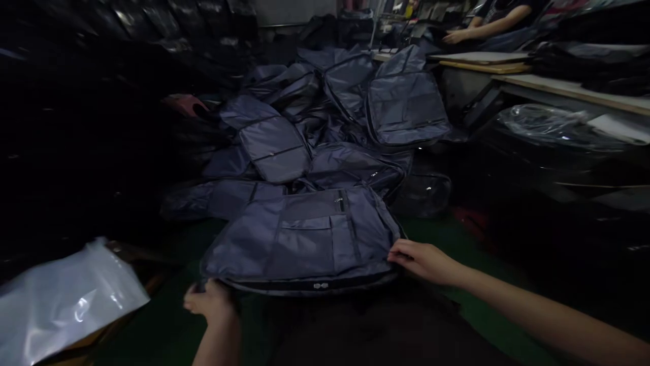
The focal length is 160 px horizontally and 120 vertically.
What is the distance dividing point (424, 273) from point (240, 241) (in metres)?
0.410

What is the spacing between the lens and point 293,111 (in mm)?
1079

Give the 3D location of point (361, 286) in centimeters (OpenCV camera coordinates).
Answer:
(5.9, 25.2, 30.0)

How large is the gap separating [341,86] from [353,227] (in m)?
0.926

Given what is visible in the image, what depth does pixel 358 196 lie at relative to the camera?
0.491 metres

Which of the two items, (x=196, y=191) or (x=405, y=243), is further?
(x=196, y=191)

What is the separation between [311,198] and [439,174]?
2.783 ft

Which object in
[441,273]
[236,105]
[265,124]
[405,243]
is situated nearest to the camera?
[441,273]

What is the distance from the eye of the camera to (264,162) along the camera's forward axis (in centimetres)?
95.7

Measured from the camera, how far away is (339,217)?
0.442m

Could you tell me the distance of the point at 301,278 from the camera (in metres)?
0.317

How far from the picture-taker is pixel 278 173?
97.2 centimetres

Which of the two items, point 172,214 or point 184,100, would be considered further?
point 184,100

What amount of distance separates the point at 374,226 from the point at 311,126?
0.921 m

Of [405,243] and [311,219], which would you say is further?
[311,219]

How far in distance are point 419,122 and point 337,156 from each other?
1.439 feet

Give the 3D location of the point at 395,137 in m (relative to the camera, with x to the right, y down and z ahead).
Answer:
(0.311, -0.295, 0.753)

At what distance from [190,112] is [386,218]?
2.064 m

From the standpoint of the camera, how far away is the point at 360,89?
2.919 ft

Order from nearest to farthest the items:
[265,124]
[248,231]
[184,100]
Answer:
[248,231] < [265,124] < [184,100]

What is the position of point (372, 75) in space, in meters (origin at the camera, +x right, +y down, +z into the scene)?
(0.224, -0.763, 0.845)

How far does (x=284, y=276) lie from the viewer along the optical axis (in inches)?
12.65

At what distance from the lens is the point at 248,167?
98.1cm
